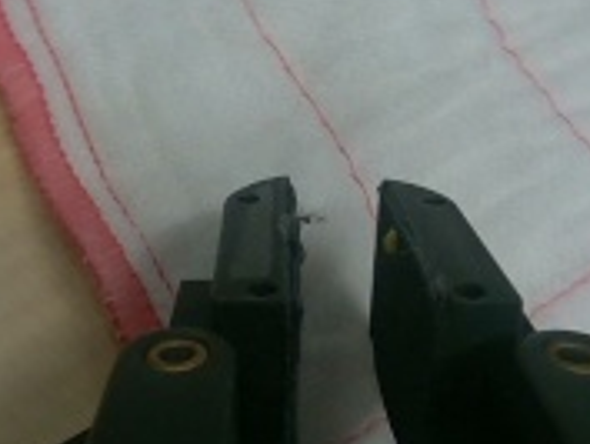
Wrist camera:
Operator: Tell me the distance between pixel x=278, y=101 and pixel x=178, y=428. In inches, please.
Robot: 3.2 inches.
Operator: Pixel x=178, y=428 is how far from the camera (inches)?
Robot: 2.4 inches.
Operator: Is pixel x=278, y=101 more distant from the camera than 2 inches?
Robot: Yes.
Operator: Guess how far pixel x=295, y=78 is from the lens. In inches, please.
Robot: 5.3 inches.
Operator: depth check: pixel x=241, y=335 vs pixel x=368, y=155, which is farther
Robot: Pixel x=368, y=155.
Operator: depth from camera for pixel x=541, y=195
In inches, please.
Robot: 5.3 inches.
Operator: What is the depth value of pixel x=318, y=205 (inches)?
Robot: 4.8 inches.
